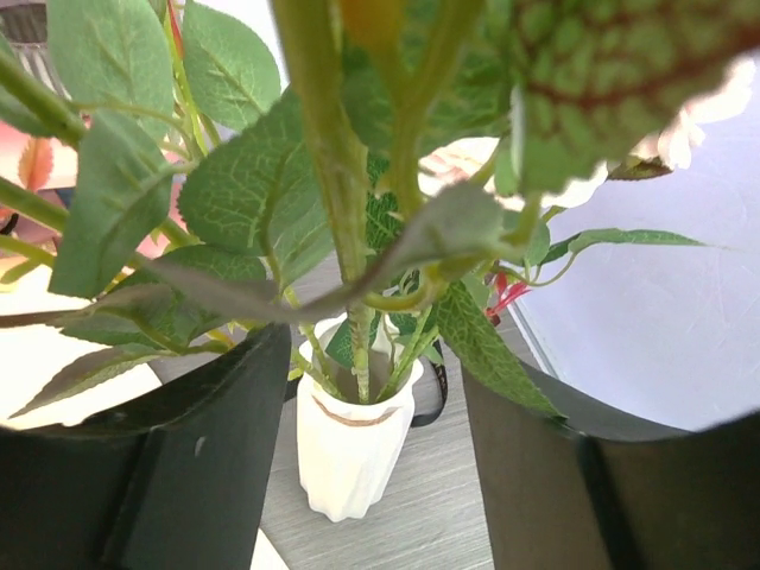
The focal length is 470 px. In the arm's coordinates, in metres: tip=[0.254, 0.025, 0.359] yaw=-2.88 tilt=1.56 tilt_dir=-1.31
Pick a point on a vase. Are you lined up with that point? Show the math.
Vase: at (349, 442)
Where the gripper would land if lowered straight down: (349, 549)
Error right in the picture ~ -0.005 m
Error up in the picture ~ 0.023 m
Picture right, in the arm's axes = (cos(yaw), sin(yaw)) = (cos(-2.88), sin(-2.88)) = (-0.966, -0.259)
Picture up, in the arm's axes = (-sin(yaw), cos(yaw)) = (0.259, -0.966)
Move = error right * picture right + error up * picture up = -0.005 * (-0.966, -0.259) + 0.023 * (0.259, -0.966) = (0.011, -0.021) m
New position = tip + move = (0.254, 0.025) + (0.011, -0.021) = (0.265, 0.004) m
Distance to move = sqrt(0.011**2 + (-0.021)**2) = 0.024 m
Lined up (within 0.02 m)? 0.024 >= 0.02, so no
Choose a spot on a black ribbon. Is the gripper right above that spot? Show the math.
Black ribbon: at (425, 420)
Where the gripper would land if lowered straight down: (349, 549)
Error right in the picture ~ 0.076 m
Error up in the picture ~ 0.124 m
Picture right, in the arm's axes = (cos(yaw), sin(yaw)) = (cos(-2.88), sin(-2.88)) = (-0.966, -0.259)
Picture up, in the arm's axes = (-sin(yaw), cos(yaw)) = (0.259, -0.966)
Move = error right * picture right + error up * picture up = 0.076 * (-0.966, -0.259) + 0.124 * (0.259, -0.966) = (-0.041, -0.139) m
New position = tip + move = (0.254, 0.025) + (-0.041, -0.139) = (0.213, -0.114) m
Distance to move = sqrt((-0.041)**2 + (-0.139)**2) = 0.145 m
Lined up (within 0.02 m)? 0.145 >= 0.02, so no
